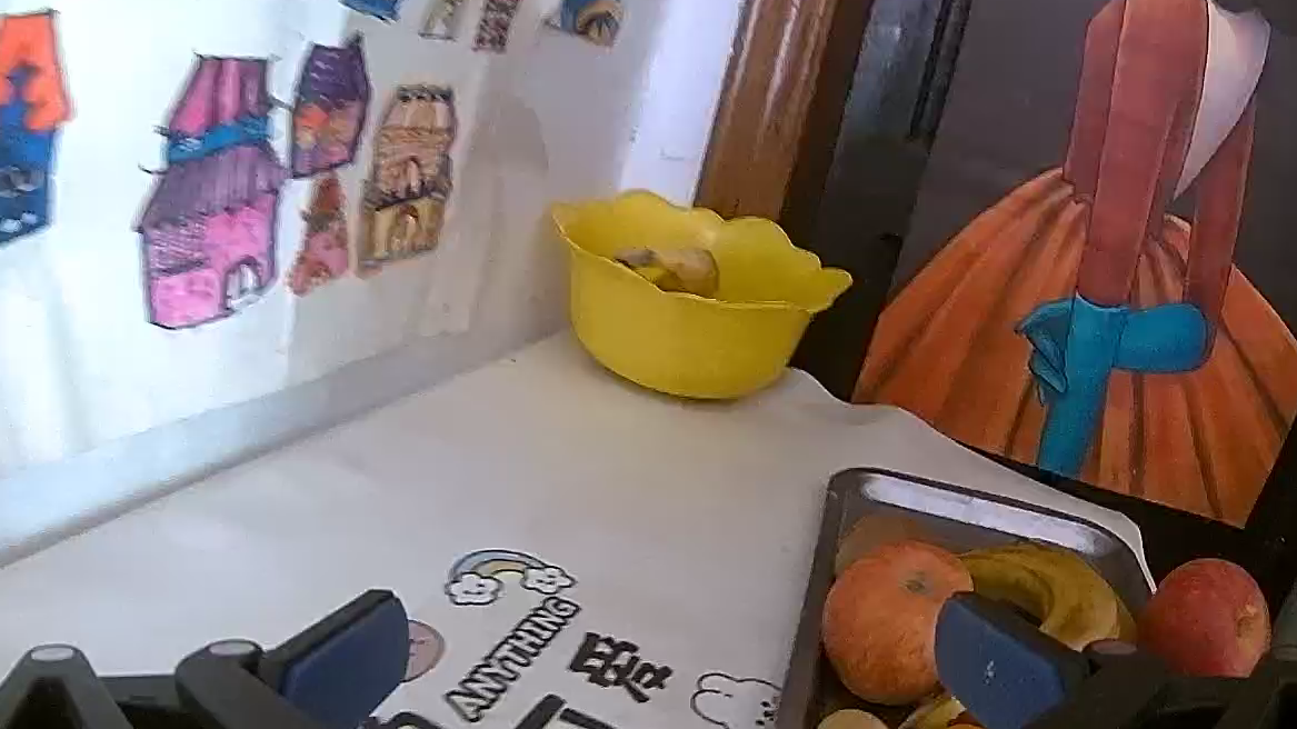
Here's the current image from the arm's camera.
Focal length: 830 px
Query: Which vertical edge of the frame is not the closest one to the red apple at <1205, 616>, right or left?
Result: left
Query: Suppose the orange-red apple at <889, 616> moved straight down the image without any sideways drift. Would it end up in the left half of the frame?
Result: no
Query: Splitting the picture with one vertical line so the orange-red apple at <889, 616> and the red apple at <1205, 616> land on different sides, which side gets the orange-red apple at <889, 616>: left or right?
Result: left
Query: To get the girl poster at <1166, 128> sharp after focusing on the banana at <1055, 582>, would the focus have to move farther out?
Result: yes
